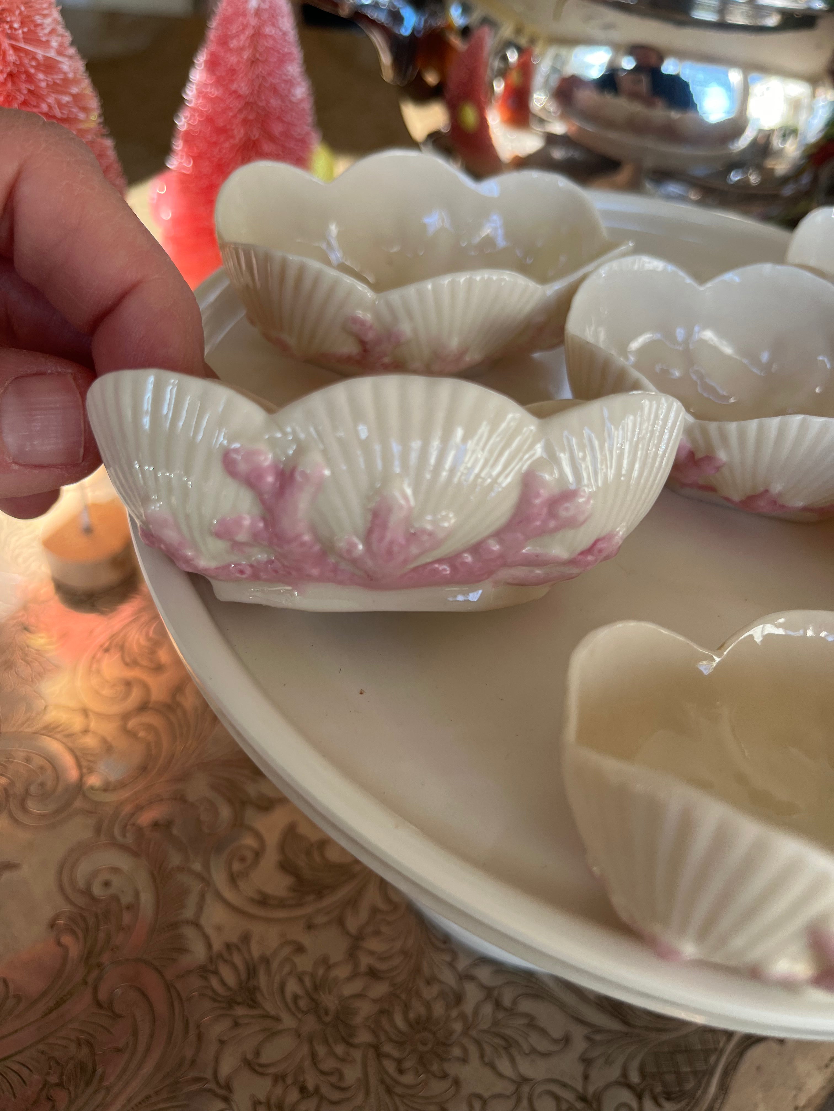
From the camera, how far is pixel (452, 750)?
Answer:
23.0 cm.
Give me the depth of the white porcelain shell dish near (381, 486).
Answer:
Close to 20.9 cm.
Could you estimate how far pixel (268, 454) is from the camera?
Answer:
I'd say 20.9 cm.
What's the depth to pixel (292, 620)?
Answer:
Estimated at 24.6 cm.
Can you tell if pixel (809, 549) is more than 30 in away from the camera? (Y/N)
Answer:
N.
